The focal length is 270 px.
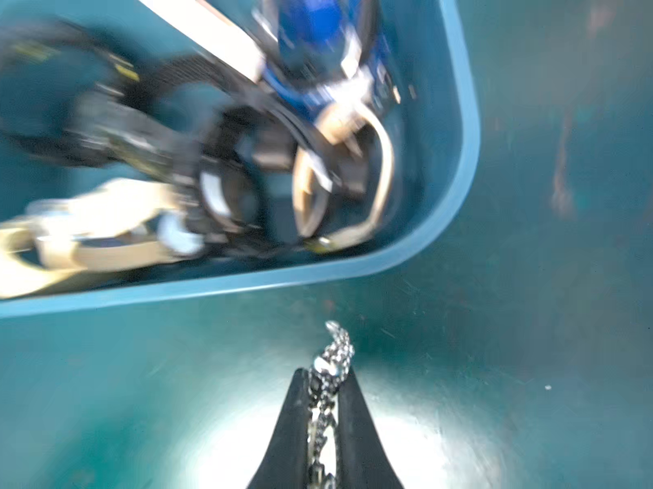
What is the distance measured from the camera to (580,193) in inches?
6.19

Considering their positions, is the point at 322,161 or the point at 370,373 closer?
the point at 322,161

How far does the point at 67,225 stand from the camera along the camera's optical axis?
0.116 m

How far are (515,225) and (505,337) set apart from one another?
0.057 metres

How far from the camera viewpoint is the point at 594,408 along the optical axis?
0.469 feet

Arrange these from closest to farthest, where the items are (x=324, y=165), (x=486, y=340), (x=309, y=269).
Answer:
(x=309, y=269), (x=324, y=165), (x=486, y=340)

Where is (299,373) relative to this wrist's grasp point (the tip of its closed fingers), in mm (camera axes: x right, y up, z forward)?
(-5, 9, -6)

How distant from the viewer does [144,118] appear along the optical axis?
0.450 ft

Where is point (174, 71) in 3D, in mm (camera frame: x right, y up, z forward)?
(-97, 103, 168)

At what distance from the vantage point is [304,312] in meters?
0.164

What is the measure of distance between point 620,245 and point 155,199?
0.238 m

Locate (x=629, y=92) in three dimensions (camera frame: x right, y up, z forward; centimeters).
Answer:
(17.3, 8.1, 16.2)

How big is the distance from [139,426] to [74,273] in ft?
0.328

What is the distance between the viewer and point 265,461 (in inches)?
2.39

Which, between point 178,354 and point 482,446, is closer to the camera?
point 482,446

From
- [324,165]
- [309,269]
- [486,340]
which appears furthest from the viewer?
[486,340]

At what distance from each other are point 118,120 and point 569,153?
250mm

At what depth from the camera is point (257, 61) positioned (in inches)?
5.86

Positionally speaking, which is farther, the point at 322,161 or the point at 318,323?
the point at 318,323

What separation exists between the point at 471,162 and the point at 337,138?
0.064m

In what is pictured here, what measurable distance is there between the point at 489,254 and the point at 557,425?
8.3 cm

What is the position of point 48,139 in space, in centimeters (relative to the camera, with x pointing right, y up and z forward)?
(-16.9, 6.0, 15.7)

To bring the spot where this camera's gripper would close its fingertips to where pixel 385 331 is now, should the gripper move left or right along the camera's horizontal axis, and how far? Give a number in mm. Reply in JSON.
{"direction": "right", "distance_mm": 37}

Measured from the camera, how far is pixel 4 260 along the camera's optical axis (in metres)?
0.110

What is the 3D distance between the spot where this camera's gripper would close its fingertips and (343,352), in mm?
16

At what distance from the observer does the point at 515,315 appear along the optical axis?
0.152 meters

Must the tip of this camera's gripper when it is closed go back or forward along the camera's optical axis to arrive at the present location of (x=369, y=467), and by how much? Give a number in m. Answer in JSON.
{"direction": "back", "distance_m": 0.036}
